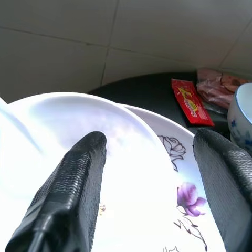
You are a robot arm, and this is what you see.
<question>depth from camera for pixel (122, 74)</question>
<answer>35.2 centimeters.</answer>
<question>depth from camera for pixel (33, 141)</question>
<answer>15.4 centimeters.</answer>
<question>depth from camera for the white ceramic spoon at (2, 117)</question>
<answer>14.0 centimeters.</answer>
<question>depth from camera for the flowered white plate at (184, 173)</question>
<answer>19.2 centimeters.</answer>
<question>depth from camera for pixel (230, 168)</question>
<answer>6.6 centimeters.</answer>
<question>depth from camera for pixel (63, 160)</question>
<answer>7.1 centimeters.</answer>
